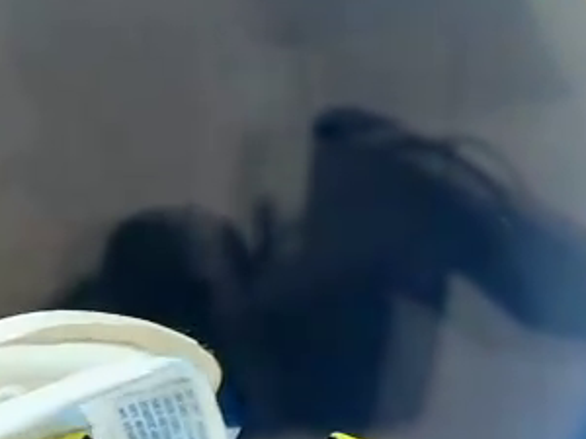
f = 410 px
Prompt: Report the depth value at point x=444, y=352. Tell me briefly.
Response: Approximately 23.7 cm.

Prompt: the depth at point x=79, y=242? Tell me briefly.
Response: Roughly 16.9 cm from the viewpoint.

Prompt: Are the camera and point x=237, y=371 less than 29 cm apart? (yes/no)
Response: Yes

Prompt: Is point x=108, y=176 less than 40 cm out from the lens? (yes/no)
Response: Yes

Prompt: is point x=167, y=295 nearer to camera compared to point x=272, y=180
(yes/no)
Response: Yes

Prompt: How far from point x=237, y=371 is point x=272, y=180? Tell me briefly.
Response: About 9.7 cm, straight-line.

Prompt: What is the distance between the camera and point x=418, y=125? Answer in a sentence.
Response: It's roughly 25.4 cm from the lens.

